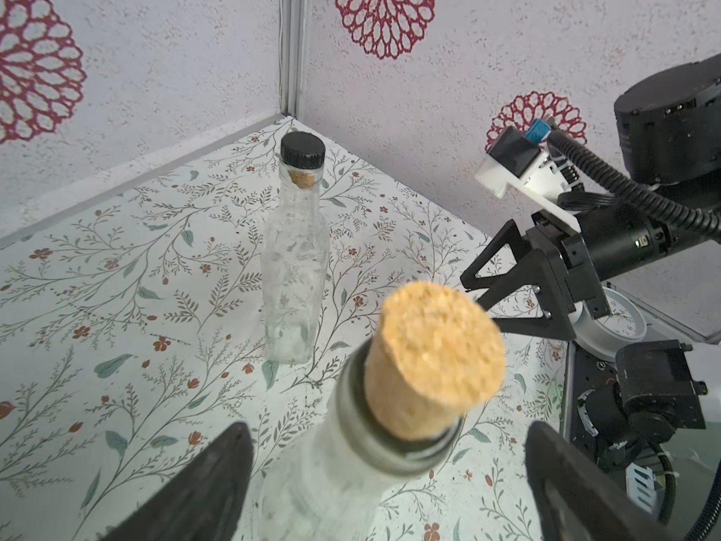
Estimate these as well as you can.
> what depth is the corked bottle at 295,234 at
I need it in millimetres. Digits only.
238
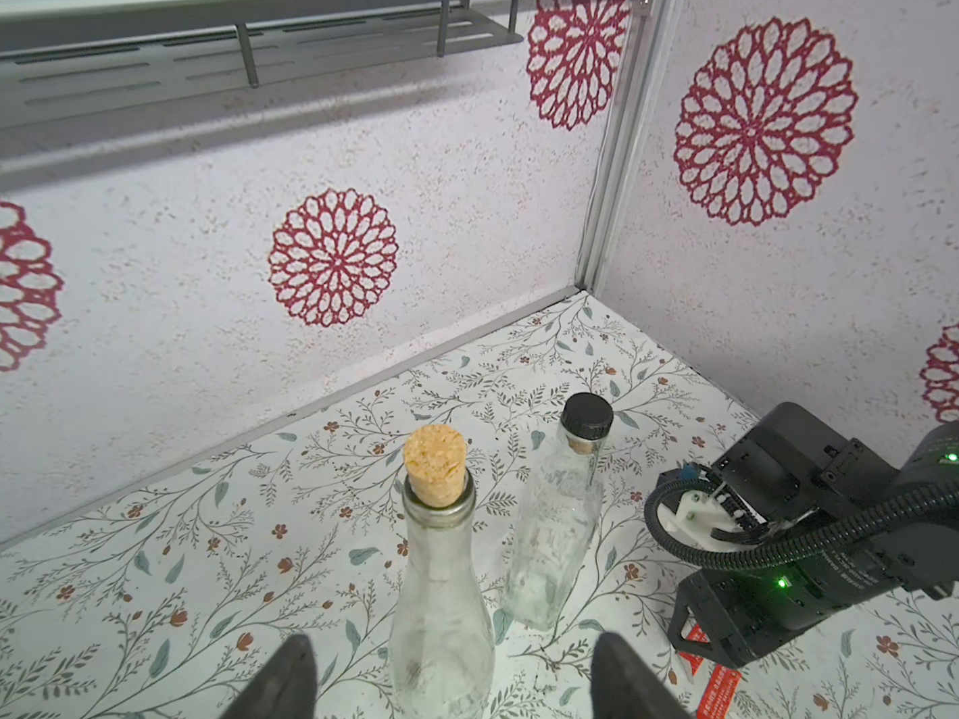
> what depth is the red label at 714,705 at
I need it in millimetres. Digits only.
395
